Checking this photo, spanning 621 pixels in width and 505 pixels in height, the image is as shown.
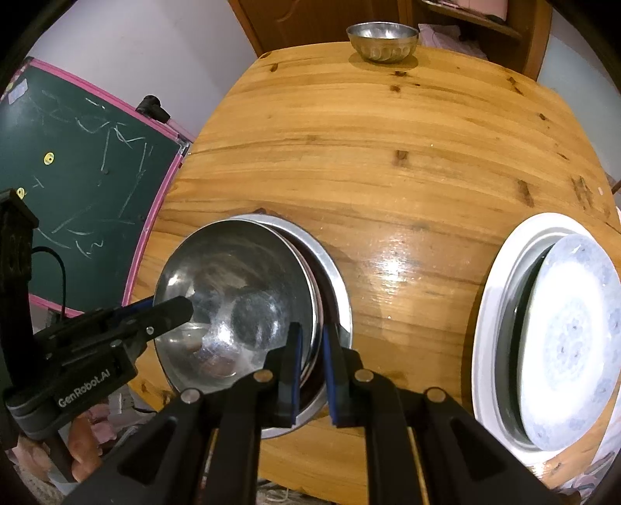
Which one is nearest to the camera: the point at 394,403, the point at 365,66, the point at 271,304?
the point at 394,403

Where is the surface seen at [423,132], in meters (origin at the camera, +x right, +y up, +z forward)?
(0.118, 0.142, 0.201)

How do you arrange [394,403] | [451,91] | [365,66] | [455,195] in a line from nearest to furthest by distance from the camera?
[394,403] < [455,195] < [451,91] < [365,66]

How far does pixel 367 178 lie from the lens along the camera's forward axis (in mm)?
202

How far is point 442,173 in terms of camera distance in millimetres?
184

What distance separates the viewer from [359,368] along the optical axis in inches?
3.44

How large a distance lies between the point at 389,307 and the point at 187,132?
2.107 feet

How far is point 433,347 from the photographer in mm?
151

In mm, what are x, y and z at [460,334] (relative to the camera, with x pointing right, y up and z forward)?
(112, -50, 147)

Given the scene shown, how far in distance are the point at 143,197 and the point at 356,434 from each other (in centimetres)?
60.8

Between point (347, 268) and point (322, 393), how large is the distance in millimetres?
98

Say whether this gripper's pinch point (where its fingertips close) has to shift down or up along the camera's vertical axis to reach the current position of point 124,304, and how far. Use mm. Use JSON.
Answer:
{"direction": "down", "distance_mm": 51}

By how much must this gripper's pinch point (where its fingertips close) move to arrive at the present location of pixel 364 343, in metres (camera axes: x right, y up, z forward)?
(0.038, -0.019, 0.036)

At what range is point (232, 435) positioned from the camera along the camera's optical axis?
0.161 ft

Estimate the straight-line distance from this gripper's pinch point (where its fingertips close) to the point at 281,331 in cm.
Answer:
3.0

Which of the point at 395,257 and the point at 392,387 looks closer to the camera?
the point at 392,387

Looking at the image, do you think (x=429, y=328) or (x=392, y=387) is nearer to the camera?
(x=392, y=387)

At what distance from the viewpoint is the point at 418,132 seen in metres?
0.203

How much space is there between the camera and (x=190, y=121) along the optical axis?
0.800m

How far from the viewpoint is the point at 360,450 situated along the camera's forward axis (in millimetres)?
141

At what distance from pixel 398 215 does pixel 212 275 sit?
0.499 feet

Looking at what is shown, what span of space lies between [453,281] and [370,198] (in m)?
0.098

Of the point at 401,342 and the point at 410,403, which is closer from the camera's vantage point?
the point at 410,403

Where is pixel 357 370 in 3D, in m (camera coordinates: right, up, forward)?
(0.018, -0.040, 0.086)

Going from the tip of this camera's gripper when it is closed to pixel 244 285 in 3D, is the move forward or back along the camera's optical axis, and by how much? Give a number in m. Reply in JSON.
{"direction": "forward", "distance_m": 0.029}

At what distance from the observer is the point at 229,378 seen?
0.144 metres

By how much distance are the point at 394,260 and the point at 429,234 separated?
1.46 inches
